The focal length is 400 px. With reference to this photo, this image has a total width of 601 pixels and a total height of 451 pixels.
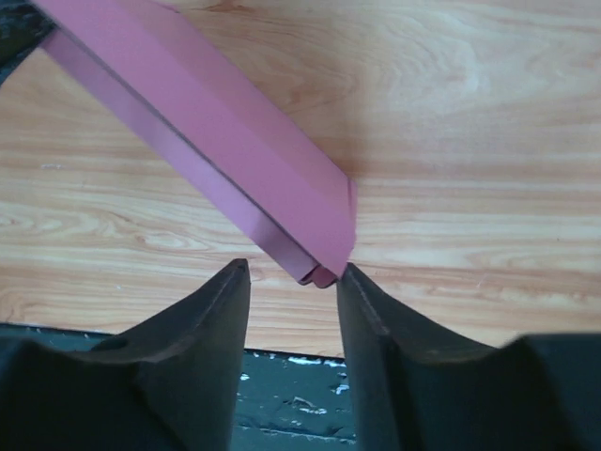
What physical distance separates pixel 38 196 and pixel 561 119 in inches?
11.47

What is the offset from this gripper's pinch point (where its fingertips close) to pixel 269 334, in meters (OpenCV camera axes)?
(-0.013, 0.053, 0.110)

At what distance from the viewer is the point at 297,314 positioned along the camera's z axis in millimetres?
250

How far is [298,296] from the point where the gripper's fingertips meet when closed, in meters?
0.099

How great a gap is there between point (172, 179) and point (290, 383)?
0.153m

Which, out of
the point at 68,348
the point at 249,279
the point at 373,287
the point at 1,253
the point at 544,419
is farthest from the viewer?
the point at 68,348

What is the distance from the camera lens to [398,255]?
0.226 meters

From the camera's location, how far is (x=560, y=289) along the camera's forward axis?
0.723 ft

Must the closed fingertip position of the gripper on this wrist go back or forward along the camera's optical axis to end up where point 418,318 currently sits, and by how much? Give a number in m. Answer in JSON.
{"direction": "back", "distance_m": 0.058}

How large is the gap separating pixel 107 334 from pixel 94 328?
1.0cm

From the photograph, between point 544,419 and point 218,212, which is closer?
point 544,419

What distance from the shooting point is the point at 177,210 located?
0.235 meters

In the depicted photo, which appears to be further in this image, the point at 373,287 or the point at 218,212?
the point at 218,212

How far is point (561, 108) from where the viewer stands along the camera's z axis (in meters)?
0.187

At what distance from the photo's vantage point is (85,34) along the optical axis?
11.8 centimetres

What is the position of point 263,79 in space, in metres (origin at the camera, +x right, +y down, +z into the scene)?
(-0.019, -0.073, 0.201)

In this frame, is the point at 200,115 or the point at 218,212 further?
the point at 218,212

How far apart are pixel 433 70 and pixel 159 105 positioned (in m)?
0.130

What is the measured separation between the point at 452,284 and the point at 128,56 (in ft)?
0.636

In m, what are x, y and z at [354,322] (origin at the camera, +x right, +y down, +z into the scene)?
(0.014, 0.026, 0.107)

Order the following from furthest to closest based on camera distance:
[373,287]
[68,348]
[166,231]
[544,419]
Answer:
[68,348] → [166,231] → [373,287] → [544,419]

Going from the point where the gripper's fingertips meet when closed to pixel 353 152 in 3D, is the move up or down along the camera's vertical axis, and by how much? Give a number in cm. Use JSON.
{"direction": "up", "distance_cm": 5.5}

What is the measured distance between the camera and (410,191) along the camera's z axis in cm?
21.2

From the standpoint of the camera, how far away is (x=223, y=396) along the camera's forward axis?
0.094 metres

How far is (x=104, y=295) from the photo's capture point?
0.266m

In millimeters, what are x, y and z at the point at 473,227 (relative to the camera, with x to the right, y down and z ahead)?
(92, 1, 214)

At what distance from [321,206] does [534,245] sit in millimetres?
138
